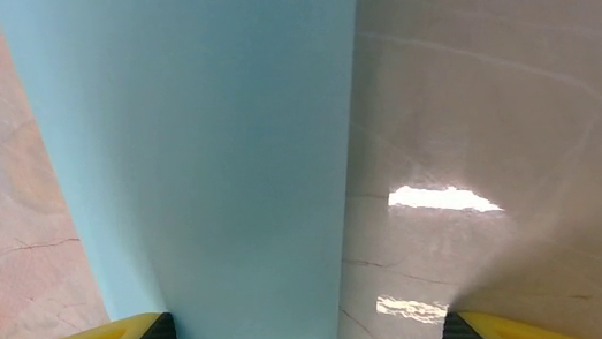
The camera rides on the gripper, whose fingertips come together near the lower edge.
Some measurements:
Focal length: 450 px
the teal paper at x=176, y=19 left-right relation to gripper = left
